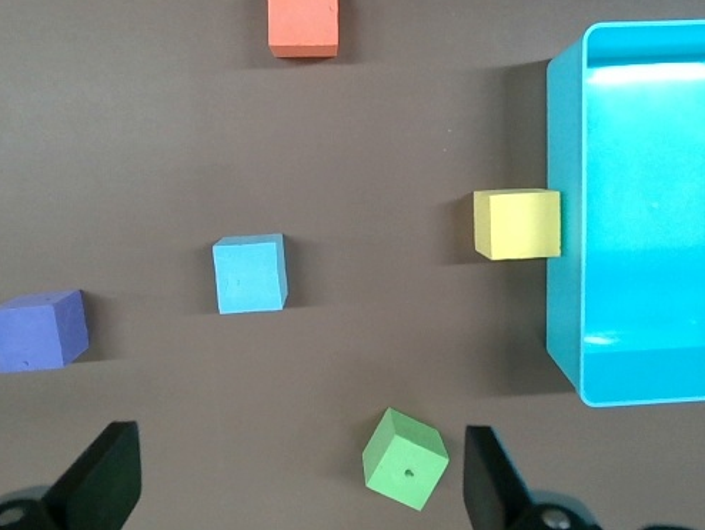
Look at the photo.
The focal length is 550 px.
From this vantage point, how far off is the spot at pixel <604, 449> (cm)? Looks like 60.8cm.
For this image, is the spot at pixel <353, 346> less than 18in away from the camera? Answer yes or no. no
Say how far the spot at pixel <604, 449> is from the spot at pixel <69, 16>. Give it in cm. I'd say 70.0cm.
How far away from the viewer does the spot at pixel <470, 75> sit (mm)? That's 528mm.
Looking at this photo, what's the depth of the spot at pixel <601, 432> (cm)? 60.4cm from the camera.
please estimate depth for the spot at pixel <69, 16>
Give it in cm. Maybe 50.1cm.
